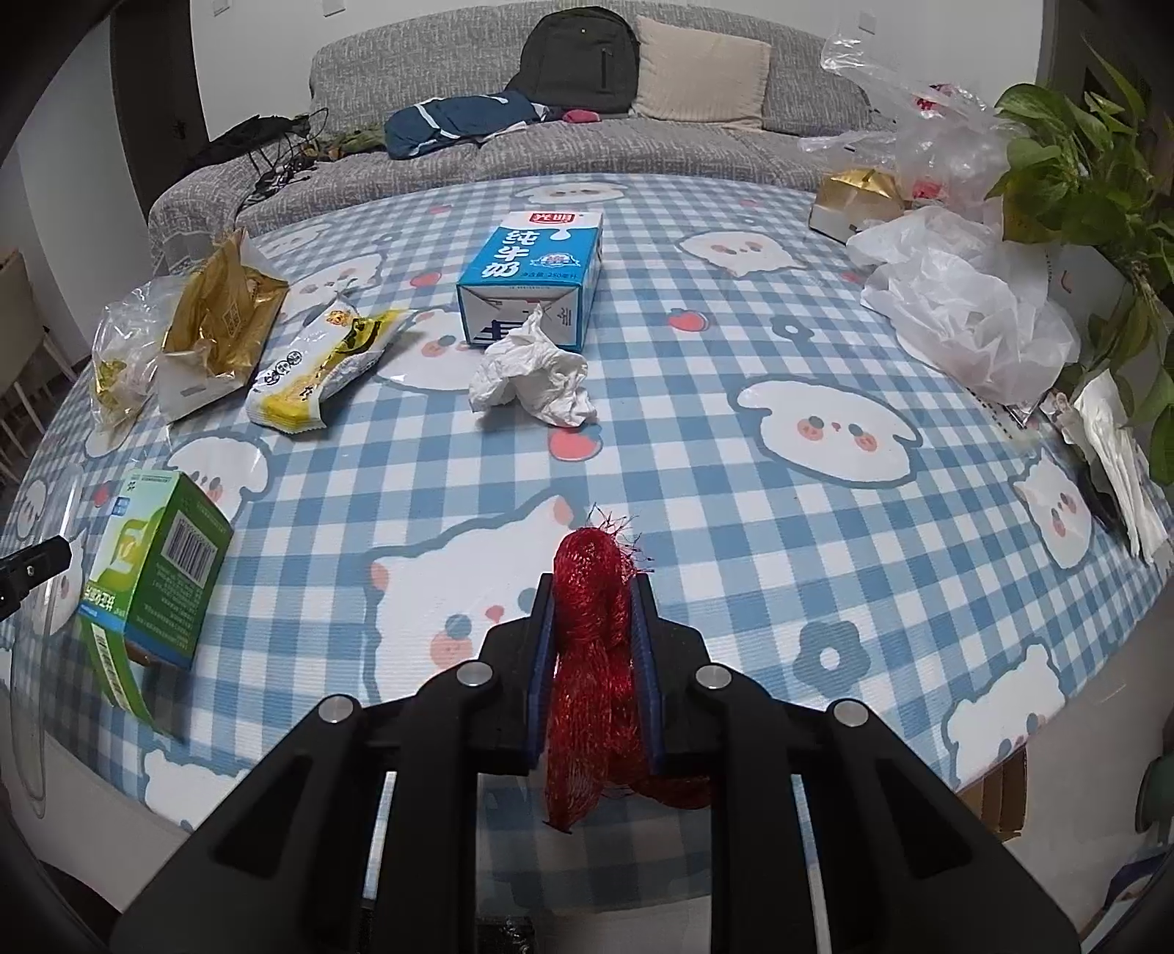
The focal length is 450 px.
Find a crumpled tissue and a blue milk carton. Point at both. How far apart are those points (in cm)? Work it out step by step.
Crumpled tissue: pixel (536, 379), depth ≈ 19.3 cm
Blue milk carton: pixel (536, 276), depth ≈ 20.6 cm
Difference in the image plane ≈ 5.6 cm
Depth difference = 20.6 − 19.3 = 1.3 cm
Total distance = √(difference in the image plane² + depth difference²) = √(5.6² + 1.3²) = 5.7 cm
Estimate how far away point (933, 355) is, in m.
0.25
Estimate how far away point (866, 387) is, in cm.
23.0
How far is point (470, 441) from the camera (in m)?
0.20
